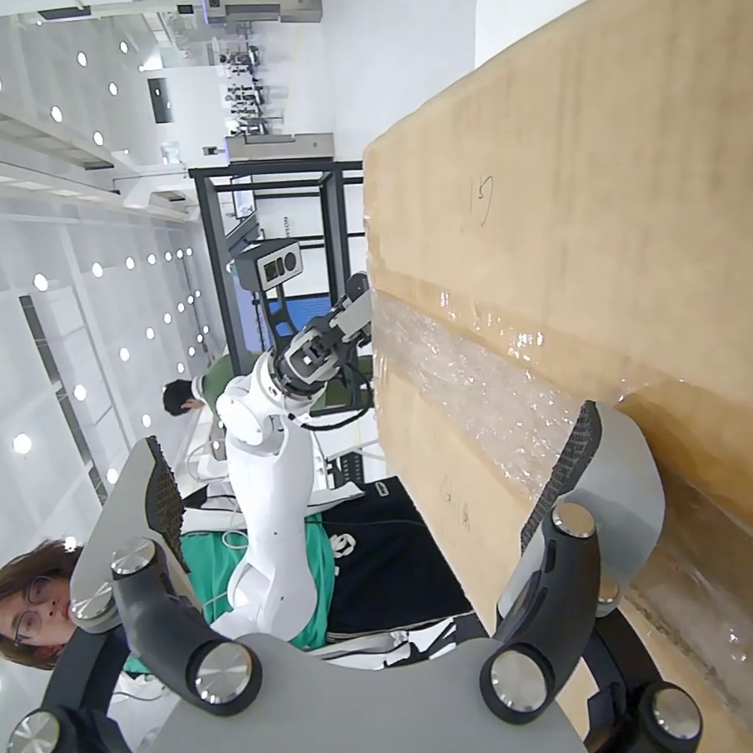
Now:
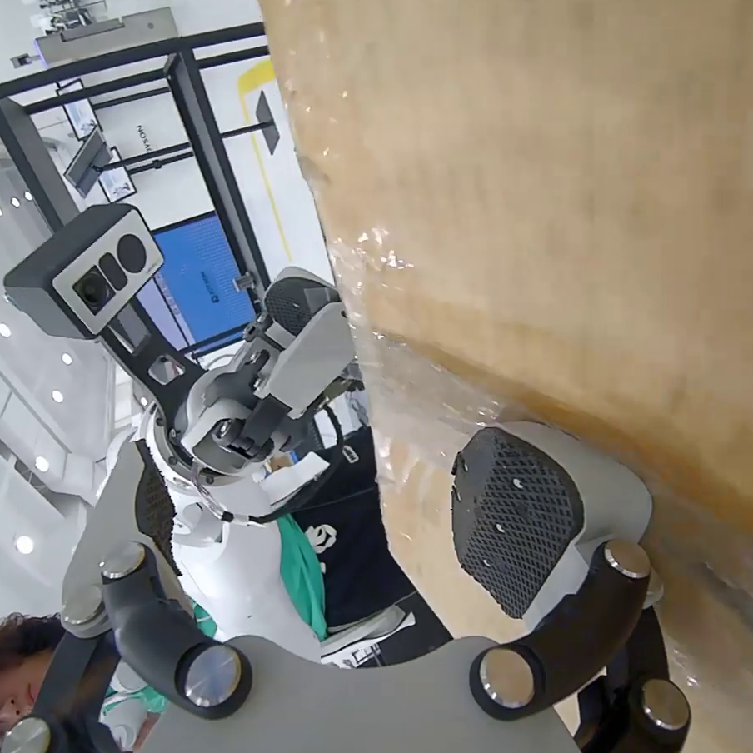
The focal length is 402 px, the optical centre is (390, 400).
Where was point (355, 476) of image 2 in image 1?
[381, 509]
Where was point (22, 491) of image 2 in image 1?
[87, 496]
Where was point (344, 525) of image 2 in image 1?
[363, 541]
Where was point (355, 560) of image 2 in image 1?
[365, 574]
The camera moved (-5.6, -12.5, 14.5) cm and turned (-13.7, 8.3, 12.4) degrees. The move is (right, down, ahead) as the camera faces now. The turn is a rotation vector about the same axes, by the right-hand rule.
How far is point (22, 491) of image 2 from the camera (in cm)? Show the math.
In image 1: (87, 496)
Lens distortion: too large to triangulate
Estimated depth: about 375.5 cm
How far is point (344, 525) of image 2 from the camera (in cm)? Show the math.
In image 1: (363, 541)
Lens distortion: small
Corrected for the turn = (363, 541) rotated by (13.7, -8.3, -12.4) degrees = (327, 450)
Parallax in y = 450 - 525 = -75 px
Pixels from centre = 450 - 400 = 50 px
Depth = (focal length * move down - pixels from centre * move ahead) / parallax = (402 * (-12.5) - 50 * 14.5) / (-75) = (-5025 - 725) / (-75) = -5750 / (-75) = 76.7 cm
